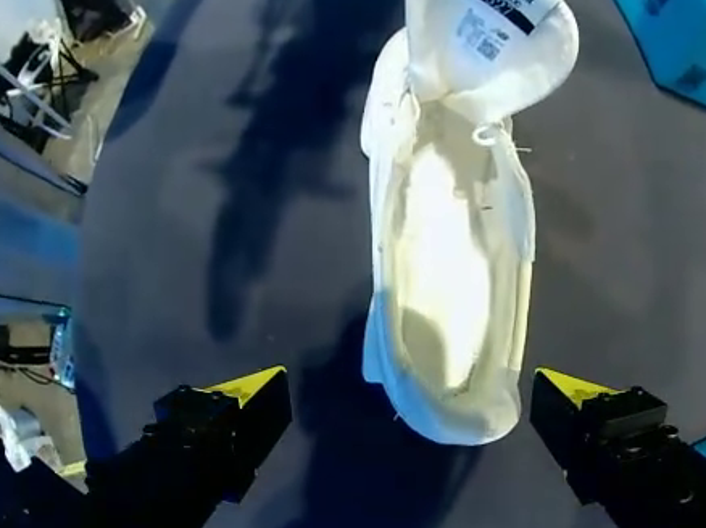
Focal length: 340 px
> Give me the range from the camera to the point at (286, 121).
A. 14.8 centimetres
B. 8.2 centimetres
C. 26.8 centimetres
C
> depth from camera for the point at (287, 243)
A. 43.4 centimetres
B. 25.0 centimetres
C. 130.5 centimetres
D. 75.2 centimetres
B
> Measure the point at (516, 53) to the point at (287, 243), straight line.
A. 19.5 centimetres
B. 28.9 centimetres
A
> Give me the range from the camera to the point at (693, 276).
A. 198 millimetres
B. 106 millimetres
A
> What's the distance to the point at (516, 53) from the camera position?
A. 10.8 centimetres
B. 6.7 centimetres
A
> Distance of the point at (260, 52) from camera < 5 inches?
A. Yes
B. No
B
